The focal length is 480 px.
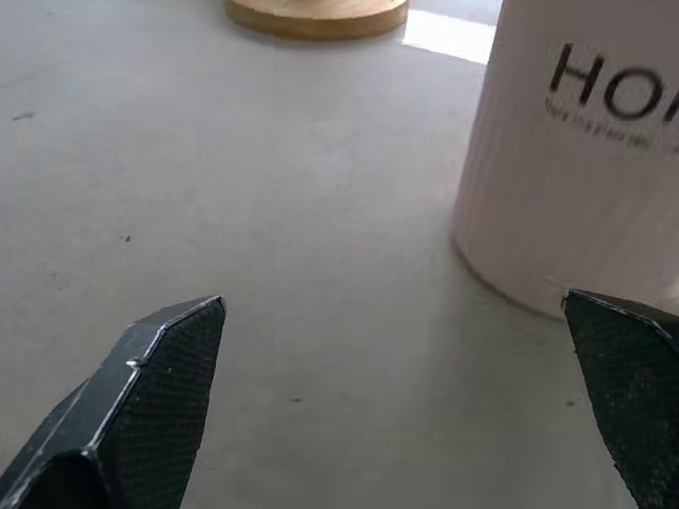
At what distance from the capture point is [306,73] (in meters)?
0.233

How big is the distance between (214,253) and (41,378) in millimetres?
55

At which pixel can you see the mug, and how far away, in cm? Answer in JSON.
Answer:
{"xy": [612, 161], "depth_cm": 10.2}

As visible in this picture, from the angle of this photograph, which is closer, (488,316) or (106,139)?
(488,316)

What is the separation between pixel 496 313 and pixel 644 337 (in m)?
0.059

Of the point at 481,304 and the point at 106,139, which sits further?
the point at 106,139

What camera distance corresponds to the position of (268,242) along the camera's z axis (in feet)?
0.495

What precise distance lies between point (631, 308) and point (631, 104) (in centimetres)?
4.2

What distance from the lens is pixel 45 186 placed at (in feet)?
0.554

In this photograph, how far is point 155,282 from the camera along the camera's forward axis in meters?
0.138

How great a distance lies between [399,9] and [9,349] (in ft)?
0.850

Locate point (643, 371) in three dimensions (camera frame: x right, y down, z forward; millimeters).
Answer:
(48, 18, 73)

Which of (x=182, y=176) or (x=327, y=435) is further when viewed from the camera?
(x=182, y=176)

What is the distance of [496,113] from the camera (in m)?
0.120

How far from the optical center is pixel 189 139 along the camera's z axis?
0.619ft

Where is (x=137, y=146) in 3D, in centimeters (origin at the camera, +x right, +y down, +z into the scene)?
(-7.9, -4.2, 18.6)

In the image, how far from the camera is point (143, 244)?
14.9 cm

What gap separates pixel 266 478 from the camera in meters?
0.098
